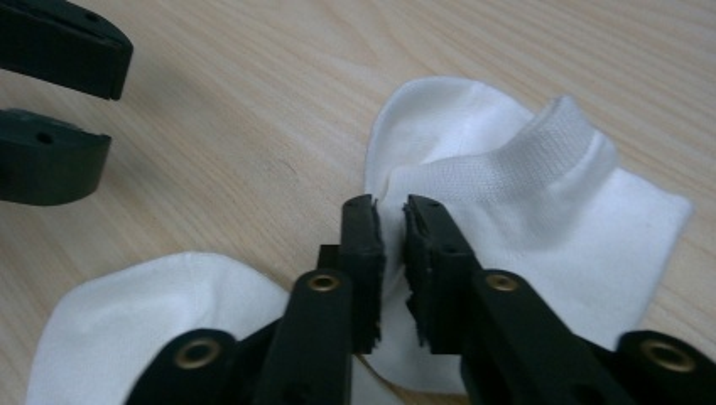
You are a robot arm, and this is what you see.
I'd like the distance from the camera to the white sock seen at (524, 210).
About 95 mm.

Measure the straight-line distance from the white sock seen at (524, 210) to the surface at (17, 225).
About 163 mm.

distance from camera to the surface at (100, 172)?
About 93 mm.

